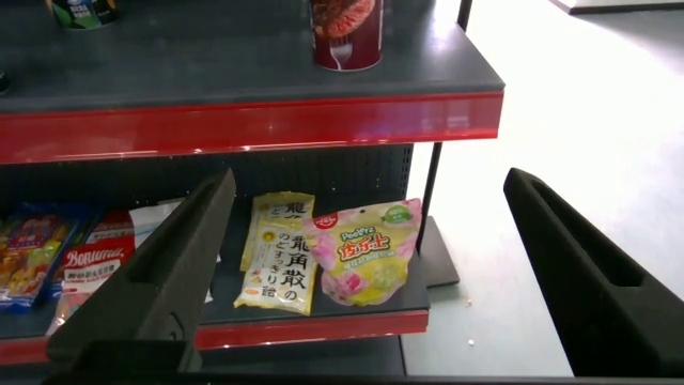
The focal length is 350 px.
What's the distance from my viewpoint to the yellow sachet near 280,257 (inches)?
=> About 26.1 in
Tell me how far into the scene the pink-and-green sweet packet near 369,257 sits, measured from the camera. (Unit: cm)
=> About 55.8 cm
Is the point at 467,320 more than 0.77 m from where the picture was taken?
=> Yes
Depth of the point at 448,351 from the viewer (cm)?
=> About 112.0 cm
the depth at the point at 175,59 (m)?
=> About 0.353 m
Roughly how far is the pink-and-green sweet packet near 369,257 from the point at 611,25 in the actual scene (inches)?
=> About 131.4 in
